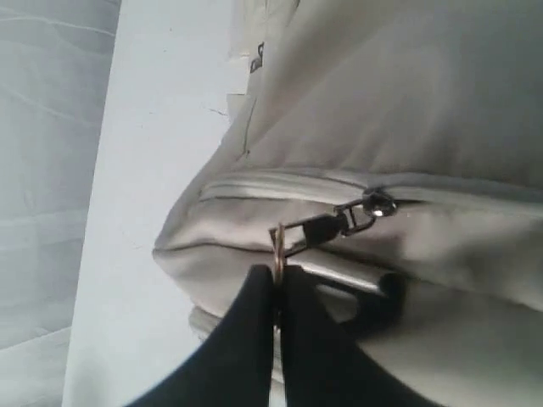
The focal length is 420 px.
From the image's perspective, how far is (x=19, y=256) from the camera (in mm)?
684

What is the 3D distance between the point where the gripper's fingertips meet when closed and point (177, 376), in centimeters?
5.4

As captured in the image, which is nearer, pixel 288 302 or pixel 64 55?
pixel 288 302

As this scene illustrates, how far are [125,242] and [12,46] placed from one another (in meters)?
0.31

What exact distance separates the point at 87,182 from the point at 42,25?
0.838ft

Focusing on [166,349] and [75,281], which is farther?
[75,281]

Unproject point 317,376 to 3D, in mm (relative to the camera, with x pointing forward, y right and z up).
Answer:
(68, 8, -31)

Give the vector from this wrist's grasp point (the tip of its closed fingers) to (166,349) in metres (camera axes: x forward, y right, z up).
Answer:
(0.429, -0.136, -0.183)

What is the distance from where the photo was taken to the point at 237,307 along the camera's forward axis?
0.09 m

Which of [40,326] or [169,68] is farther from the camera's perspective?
[40,326]

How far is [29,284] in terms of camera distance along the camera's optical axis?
711mm

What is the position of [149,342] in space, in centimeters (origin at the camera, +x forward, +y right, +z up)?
(57.5, -16.4, -21.6)

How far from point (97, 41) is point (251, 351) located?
689 millimetres

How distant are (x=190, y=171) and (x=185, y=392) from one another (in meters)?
0.46

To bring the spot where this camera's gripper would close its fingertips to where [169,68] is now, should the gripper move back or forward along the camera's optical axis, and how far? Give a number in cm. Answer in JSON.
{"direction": "forward", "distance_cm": 42.9}

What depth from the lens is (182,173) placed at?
1.718ft

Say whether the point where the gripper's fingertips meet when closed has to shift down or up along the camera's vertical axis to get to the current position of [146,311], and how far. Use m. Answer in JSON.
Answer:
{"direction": "down", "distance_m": 0.143}

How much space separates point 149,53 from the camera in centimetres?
58.2

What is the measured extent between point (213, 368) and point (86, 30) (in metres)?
0.69

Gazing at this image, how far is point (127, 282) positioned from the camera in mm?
614

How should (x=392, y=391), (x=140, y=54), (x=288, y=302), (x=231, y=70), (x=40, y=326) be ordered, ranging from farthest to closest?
(x=40, y=326), (x=140, y=54), (x=231, y=70), (x=288, y=302), (x=392, y=391)

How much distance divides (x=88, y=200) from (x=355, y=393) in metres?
0.75

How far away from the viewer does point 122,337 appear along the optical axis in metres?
0.62

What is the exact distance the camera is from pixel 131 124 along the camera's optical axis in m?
0.61

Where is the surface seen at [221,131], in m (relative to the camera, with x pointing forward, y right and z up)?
(0.474, -0.056, 0.060)

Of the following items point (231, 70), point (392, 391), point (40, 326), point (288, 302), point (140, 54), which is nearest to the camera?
point (392, 391)

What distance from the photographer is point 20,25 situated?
57.5 cm
